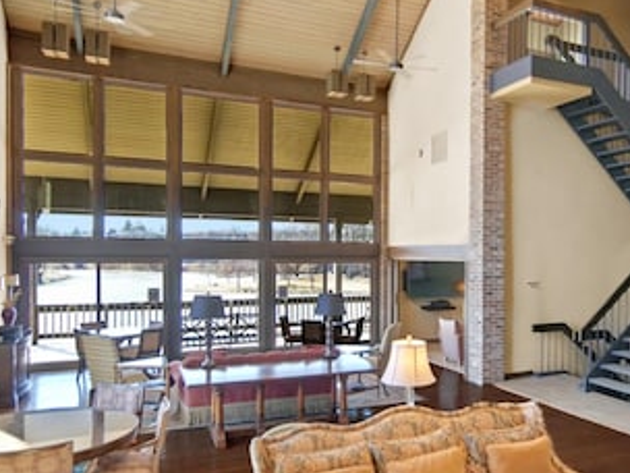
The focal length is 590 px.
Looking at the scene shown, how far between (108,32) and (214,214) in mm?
3449

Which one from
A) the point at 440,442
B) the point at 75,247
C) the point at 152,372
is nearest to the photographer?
the point at 440,442

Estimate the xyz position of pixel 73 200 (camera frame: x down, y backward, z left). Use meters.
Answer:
(-0.62, -10.64, 3.81)

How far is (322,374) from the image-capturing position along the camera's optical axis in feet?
21.7

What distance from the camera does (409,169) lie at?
10.8 metres

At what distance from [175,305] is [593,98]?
7743mm

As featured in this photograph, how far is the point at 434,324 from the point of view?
12.6 m

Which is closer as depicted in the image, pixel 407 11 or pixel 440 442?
pixel 440 442

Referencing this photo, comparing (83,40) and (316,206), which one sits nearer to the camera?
(83,40)

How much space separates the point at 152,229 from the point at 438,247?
4.92 metres

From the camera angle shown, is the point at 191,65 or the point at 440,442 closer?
the point at 440,442

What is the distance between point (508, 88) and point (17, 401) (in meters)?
7.43

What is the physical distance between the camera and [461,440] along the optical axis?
12.5 ft

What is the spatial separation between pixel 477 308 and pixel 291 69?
5.80 meters

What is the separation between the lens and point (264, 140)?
11272mm

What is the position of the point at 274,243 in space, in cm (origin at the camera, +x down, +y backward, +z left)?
(12, -1132, 64)

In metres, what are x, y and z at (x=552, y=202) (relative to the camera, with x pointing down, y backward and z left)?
(-0.54, -8.74, -3.76)

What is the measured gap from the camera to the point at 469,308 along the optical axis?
8727mm

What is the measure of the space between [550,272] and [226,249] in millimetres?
5713

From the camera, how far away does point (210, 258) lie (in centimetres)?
1106

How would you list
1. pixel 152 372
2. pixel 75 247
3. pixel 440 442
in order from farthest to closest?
pixel 75 247, pixel 152 372, pixel 440 442

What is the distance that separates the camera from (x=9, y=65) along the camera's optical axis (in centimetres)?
1032

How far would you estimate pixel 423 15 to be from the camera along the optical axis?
33.3 feet
